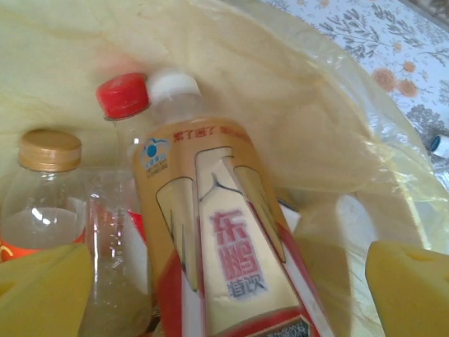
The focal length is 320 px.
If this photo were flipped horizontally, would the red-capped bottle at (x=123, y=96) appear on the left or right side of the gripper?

right

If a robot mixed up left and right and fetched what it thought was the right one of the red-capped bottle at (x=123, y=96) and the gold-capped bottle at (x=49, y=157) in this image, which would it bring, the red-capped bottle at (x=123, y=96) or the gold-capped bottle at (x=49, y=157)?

the gold-capped bottle

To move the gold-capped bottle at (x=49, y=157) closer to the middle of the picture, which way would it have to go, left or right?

right

